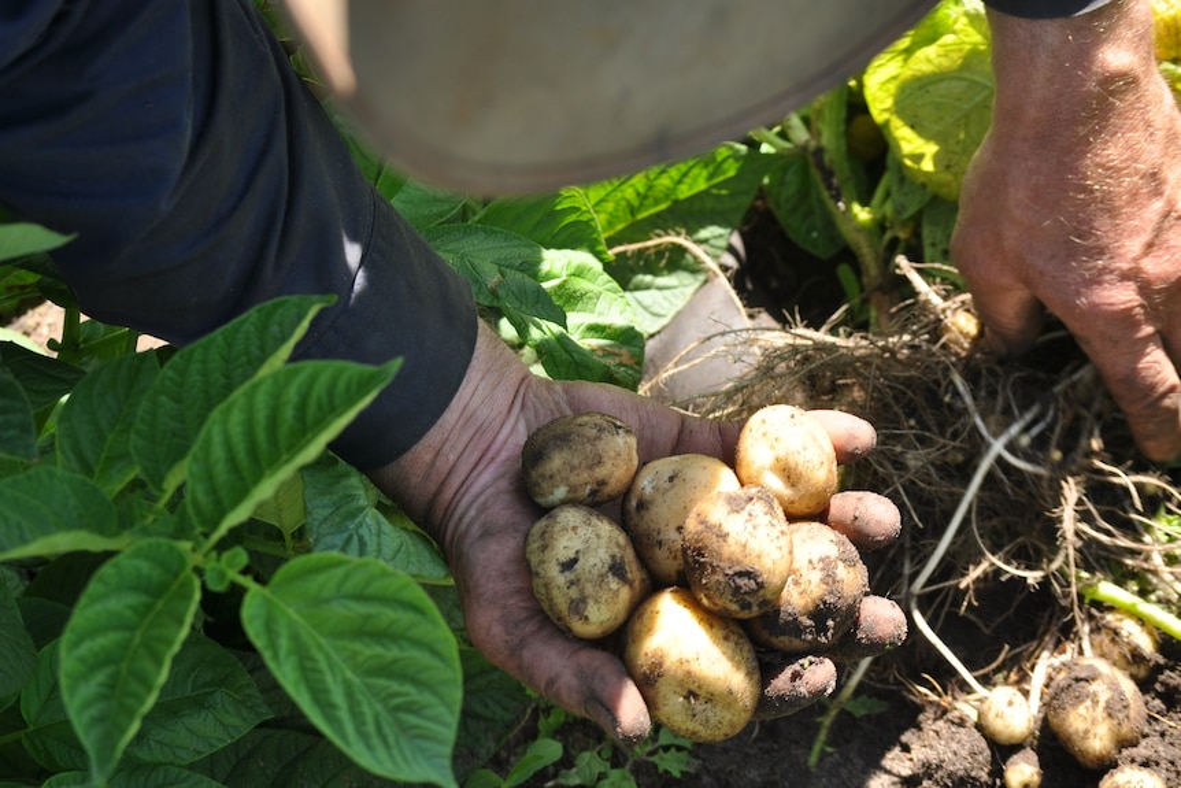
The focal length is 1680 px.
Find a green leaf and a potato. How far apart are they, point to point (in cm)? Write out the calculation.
Green leaf: at (123, 644), depth ≈ 47.2 cm
Potato: at (691, 666), depth ≈ 61.5 cm
Difference across the image ≈ 17.0 cm
Depth difference = 61.5 - 47.2 = 14.3 cm
Straight-line distance = sqrt(difference across the image^2 + depth difference^2) = sqrt(17.0^2 + 14.3^2) = 22.2 cm
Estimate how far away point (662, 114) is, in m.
0.440
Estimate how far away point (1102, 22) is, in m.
0.697
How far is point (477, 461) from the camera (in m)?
0.687
